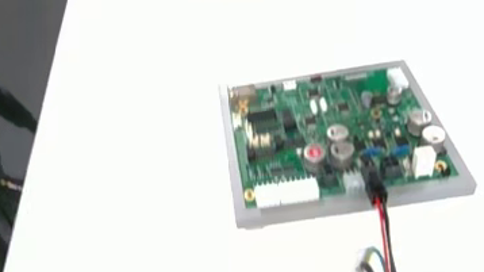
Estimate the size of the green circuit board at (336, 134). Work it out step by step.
True size ~ 18.7 cm
Edges: (236, 149), (435, 120)
Size in pixels = sqrt((435 - 236)**2 + (149 - 120)**2) = 201 px
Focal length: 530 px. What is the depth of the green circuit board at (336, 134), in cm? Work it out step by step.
Distance from the camera = focal length * true size / size in pixels = 530 * 18.7 / 201 = 49.3 cm
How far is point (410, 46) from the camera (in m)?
0.806
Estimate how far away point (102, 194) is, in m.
0.673
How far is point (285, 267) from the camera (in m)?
0.561
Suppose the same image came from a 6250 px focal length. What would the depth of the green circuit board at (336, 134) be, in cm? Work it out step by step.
Distance from the camera = focal length * true size / size in pixels = 6250 * 18.7 / 201 = 581.5 cm
